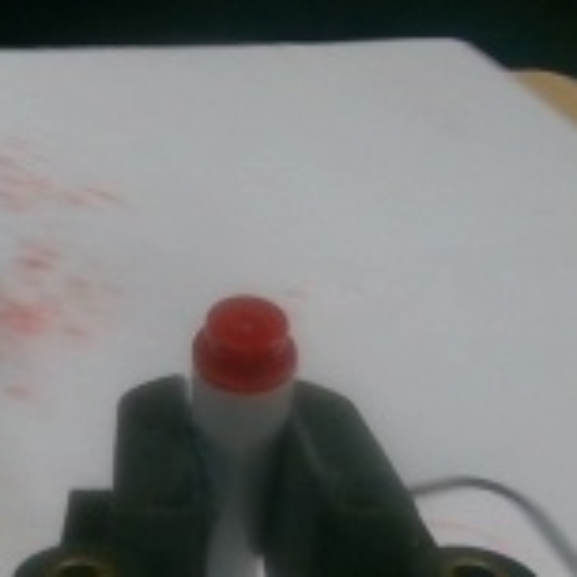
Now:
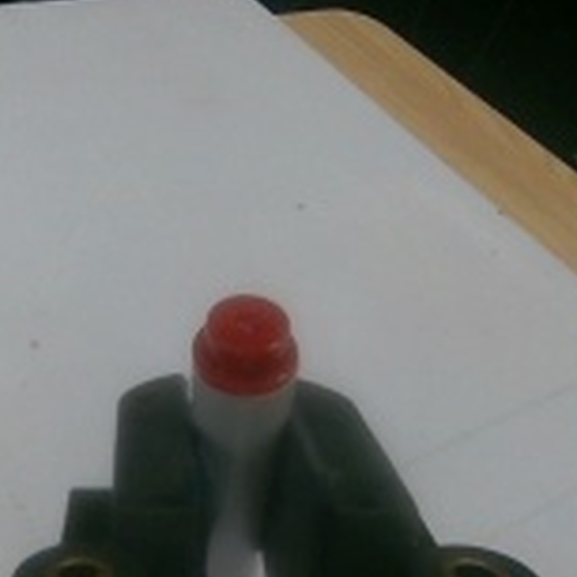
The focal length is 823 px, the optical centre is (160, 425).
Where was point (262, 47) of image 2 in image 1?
[495, 97]
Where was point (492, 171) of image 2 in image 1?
out of view
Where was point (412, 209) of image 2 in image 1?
out of view
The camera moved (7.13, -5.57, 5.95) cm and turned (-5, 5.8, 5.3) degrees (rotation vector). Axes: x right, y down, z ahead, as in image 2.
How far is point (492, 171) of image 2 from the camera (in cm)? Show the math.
In image 1: out of view, so can't triangulate
Depth by eye ≈ 37.7 cm
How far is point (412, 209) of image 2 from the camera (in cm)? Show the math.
In image 1: out of view, so can't triangulate
Depth by eye ≈ 31.9 cm
